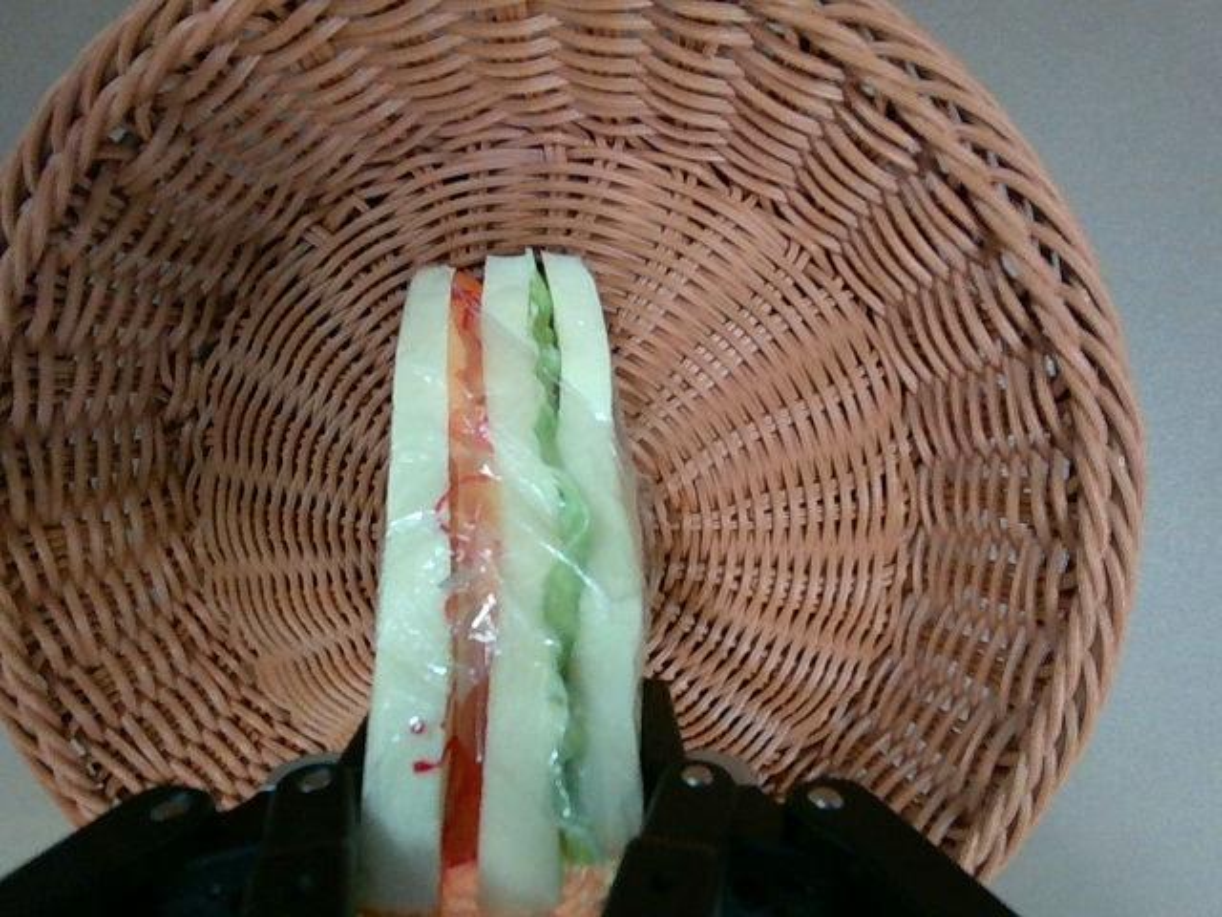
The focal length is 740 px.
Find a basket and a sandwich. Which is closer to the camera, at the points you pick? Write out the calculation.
Basket: at (884, 425), depth ≈ 20.5 cm
Sandwich: at (503, 759), depth ≈ 12.4 cm
Comparison: 12.4 < 20.5
Answer: sandwich
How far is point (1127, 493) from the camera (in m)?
0.164
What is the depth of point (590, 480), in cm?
14.9
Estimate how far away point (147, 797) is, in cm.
10.4
